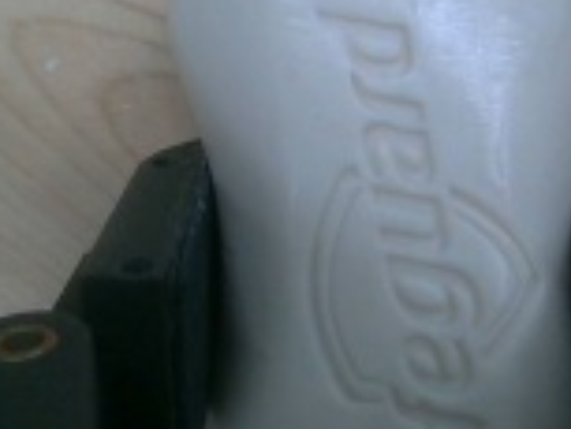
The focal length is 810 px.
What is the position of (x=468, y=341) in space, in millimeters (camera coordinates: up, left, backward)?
(-11, -16, -71)

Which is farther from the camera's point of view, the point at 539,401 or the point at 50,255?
the point at 50,255

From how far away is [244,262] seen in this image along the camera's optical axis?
7.8 centimetres

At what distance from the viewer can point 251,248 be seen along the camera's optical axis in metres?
0.077

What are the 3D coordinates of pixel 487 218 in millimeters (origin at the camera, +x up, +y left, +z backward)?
(0, -18, -71)

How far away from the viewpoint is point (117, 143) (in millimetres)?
112

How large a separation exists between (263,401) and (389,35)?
0.116ft

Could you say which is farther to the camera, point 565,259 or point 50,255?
point 50,255

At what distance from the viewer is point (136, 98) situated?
111 mm

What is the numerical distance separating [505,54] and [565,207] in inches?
0.65

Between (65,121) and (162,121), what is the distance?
0.013 metres

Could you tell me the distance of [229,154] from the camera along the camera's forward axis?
0.254ft

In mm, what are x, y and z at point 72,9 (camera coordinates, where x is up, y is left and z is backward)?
(28, 29, -112)

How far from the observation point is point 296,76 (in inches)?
2.85

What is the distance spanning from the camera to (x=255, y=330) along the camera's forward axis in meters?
0.077

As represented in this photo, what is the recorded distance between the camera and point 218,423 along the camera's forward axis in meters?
0.082

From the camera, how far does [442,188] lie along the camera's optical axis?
0.233 ft

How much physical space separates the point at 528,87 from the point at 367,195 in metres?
0.018

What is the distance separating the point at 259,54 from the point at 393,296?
0.082 ft

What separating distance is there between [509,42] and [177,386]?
4.2cm
